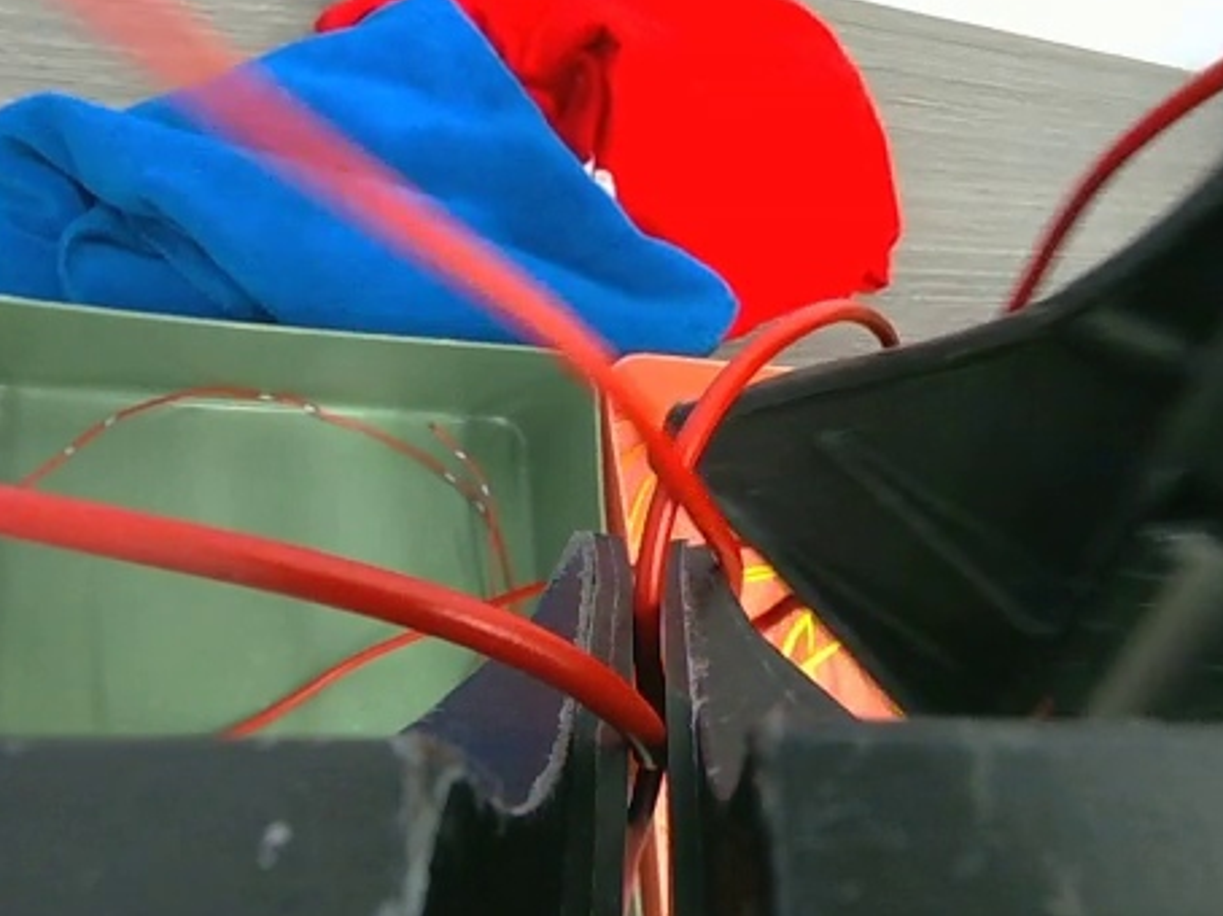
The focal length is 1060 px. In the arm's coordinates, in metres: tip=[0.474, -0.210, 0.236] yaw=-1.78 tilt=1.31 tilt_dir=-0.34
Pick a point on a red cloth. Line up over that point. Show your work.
Red cloth: pixel (669, 60)
Spot straight below the gripper: (344, 738)
Gap right in the image ≈ 0.073 m
Gap up in the image ≈ 0.233 m
Image right, in the arm's axes = (cos(yaw), sin(yaw)) = (cos(-1.78), sin(-1.78)) = (-0.208, -0.978)
Image up, in the arm's axes = (-sin(yaw), cos(yaw)) = (0.978, -0.208)
Move = gap right × image right + gap up × image up = 0.073 × (-0.208, -0.978) + 0.233 × (0.978, -0.208) = (0.213, -0.120) m
New position = tip + move = (0.474, -0.210) + (0.213, -0.120) = (0.687, -0.330) m
Length of the move = √(0.213² + (-0.120)²) = 0.244 m
Lined up to begin with (within 0.02 m)? 0.244 ≥ 0.02, so no
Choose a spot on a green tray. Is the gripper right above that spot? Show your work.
Green tray: pixel (52, 639)
Spot straight below the gripper: (344, 738)
Gap right in the image ≈ -0.084 m
Gap up in the image ≈ 0.021 m
Image right, in the arm's axes = (cos(yaw), sin(yaw)) = (cos(-1.78), sin(-1.78)) = (-0.208, -0.978)
Image up, in the arm's axes = (-sin(yaw), cos(yaw)) = (0.978, -0.208)
Move = gap right × image right + gap up × image up = -0.084 × (-0.208, -0.978) + 0.021 × (0.978, -0.208) = (0.038, 0.078) m
New position = tip + move = (0.474, -0.210) + (0.038, 0.078) = (0.512, -0.132) m
Length of the move = √(0.038² + 0.078²) = 0.087 m
Lined up (within 0.02 m)? 0.087 ≥ 0.02, so no
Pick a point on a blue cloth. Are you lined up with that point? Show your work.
Blue cloth: pixel (130, 208)
Spot straight below the gripper: (344, 738)
Gap right in the image ≈ -0.086 m
Gap up in the image ≈ 0.135 m
Image right, in the arm's axes = (cos(yaw), sin(yaw)) = (cos(-1.78), sin(-1.78)) = (-0.208, -0.978)
Image up, in the arm's axes = (-sin(yaw), cos(yaw)) = (0.978, -0.208)
Move = gap right × image right + gap up × image up = -0.086 × (-0.208, -0.978) + 0.135 × (0.978, -0.208) = (0.150, 0.056) m
New position = tip + move = (0.474, -0.210) + (0.150, 0.056) = (0.624, -0.154) m
Length of the move = √(0.150² + 0.056²) = 0.160 m
Lined up (within 0.02 m)? 0.160 ≥ 0.02, so no
